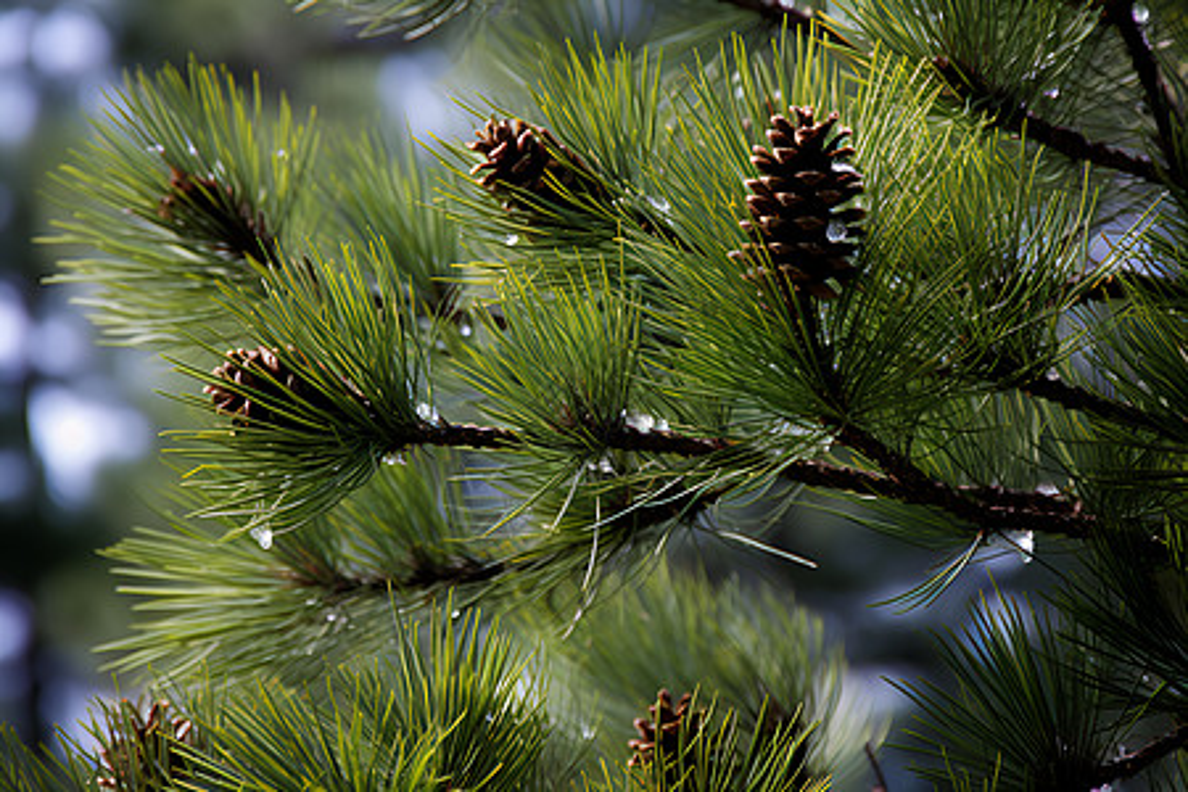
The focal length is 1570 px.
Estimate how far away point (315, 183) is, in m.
0.78
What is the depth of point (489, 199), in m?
0.63
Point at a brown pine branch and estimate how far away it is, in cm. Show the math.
Pixel: (825, 476)
Edges: (402, 439), (1094, 518)
Span in the image = √((1094 − 402)² + (518 − 439)²) = 696 px
True span ≈ 27.0 cm
Depth = focal length × true span ÷ span in the image = 1570 × 27.0 ÷ 696 = 60.9 cm
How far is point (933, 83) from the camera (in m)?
0.65
